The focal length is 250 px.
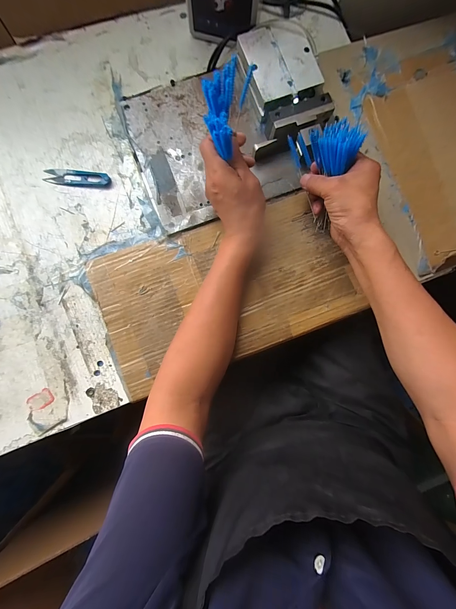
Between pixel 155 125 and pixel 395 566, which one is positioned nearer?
pixel 395 566

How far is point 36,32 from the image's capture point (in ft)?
1.36

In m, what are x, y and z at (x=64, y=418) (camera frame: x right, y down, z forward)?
(-0.241, 0.168, 0.372)

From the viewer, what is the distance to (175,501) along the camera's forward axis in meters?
0.22

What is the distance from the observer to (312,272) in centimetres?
39.6

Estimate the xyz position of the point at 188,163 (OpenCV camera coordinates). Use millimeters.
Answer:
(-61, -220, 394)

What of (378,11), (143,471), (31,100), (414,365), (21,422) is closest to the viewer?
(143,471)

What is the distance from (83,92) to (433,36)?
23.75 inches

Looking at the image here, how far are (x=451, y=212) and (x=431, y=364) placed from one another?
0.29m

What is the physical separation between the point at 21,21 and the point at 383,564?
2.606ft

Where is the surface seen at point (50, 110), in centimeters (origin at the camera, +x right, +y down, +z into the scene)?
(-28.6, -31.2, 40.7)

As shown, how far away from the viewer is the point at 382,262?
0.983 feet

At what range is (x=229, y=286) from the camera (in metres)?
0.34

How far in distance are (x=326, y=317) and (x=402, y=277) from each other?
12.3 cm

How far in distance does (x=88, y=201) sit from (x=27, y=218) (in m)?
0.10

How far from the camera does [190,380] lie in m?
0.31

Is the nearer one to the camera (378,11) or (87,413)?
(87,413)

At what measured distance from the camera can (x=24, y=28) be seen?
40.5cm

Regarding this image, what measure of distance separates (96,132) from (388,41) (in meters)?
0.52

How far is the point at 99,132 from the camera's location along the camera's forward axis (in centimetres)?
40.6

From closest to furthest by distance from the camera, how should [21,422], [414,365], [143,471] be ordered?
[143,471] → [414,365] → [21,422]

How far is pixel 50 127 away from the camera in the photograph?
40.5cm
